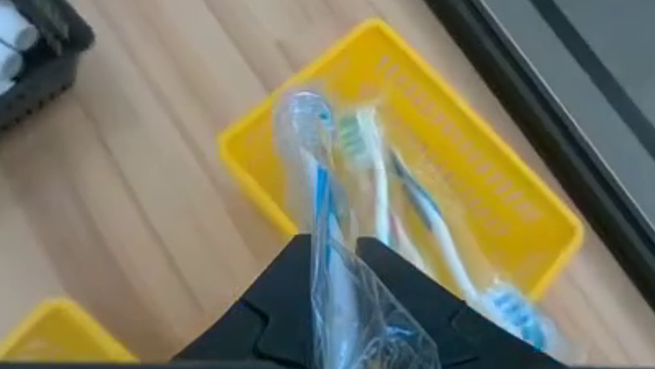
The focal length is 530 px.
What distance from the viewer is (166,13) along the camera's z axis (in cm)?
30.7

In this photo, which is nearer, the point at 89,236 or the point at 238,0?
the point at 89,236

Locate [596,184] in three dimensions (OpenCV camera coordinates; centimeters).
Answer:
(16.3, 0.0, 33.2)

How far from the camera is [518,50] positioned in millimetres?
345

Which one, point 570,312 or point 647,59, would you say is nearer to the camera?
point 570,312

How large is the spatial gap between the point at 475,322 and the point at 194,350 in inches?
1.42

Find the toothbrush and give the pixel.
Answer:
(325, 238)

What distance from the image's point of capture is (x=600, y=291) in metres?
0.329

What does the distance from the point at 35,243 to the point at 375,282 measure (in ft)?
0.743

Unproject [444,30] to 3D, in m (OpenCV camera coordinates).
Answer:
(0.077, -0.103, 0.356)

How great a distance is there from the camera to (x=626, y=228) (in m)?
0.330

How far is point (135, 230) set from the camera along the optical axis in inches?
10.60

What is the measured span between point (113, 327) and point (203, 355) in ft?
0.718

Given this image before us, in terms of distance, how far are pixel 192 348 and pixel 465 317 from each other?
0.118 feet

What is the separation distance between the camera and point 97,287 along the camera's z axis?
0.843ft

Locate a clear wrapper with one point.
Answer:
(388, 350)

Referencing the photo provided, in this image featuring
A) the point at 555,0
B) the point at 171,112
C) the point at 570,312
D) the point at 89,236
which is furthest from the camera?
the point at 555,0

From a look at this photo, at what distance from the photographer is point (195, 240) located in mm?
276

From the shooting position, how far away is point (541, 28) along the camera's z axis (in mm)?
1432
